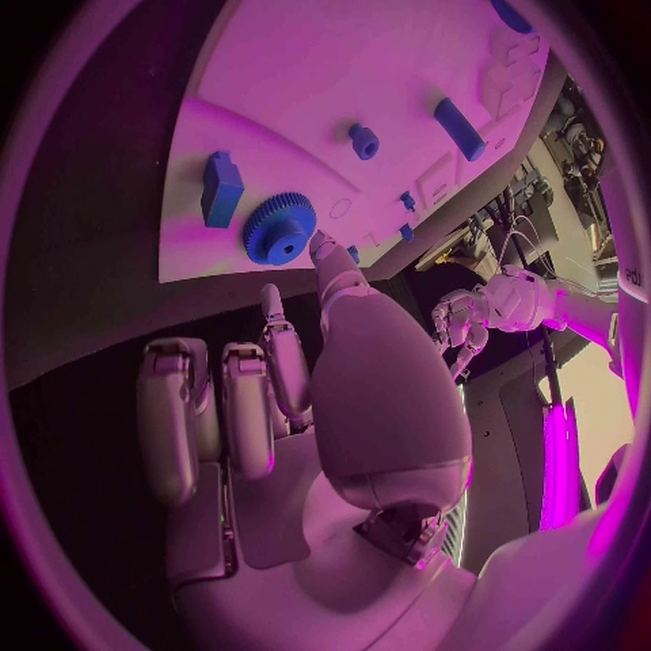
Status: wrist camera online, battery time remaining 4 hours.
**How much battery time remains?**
There are 4 hours of battery time remaining.

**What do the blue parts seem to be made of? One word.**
Plastic

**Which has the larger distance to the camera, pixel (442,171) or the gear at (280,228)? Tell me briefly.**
pixel (442,171)

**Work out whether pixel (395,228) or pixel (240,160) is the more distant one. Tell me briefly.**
It would be pixel (395,228).

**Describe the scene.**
A robotic hand reaches toward a pale board that holds several blue parts, including a toothed wheel and some blocks. Another robotic hand is visible on the right, with cluttered equipment behind it. Pink-purple light tints the whole view.

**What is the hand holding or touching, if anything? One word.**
Gear

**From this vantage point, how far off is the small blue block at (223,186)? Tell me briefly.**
The camera is 6.0 centimeters from the small blue block at (223,186).

